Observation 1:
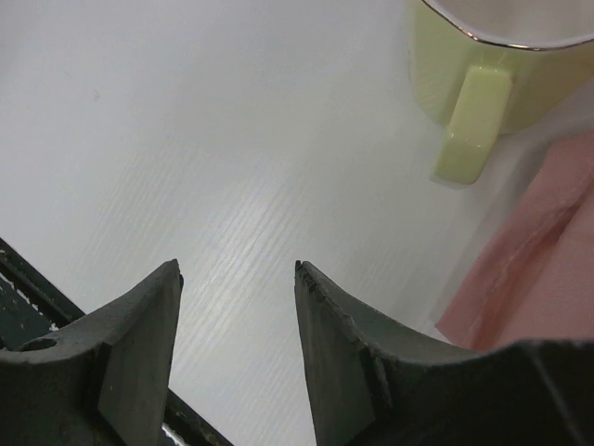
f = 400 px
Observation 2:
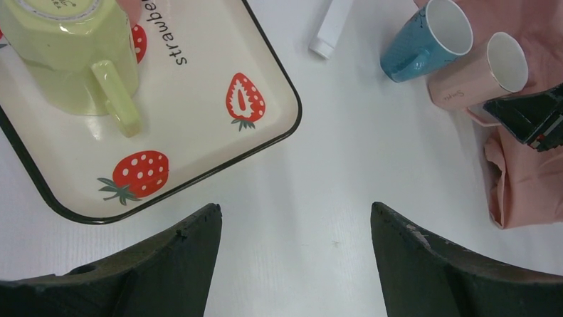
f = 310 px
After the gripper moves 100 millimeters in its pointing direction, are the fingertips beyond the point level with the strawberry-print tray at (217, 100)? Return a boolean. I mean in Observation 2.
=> False
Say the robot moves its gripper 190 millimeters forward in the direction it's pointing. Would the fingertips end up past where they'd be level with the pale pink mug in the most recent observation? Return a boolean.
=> False
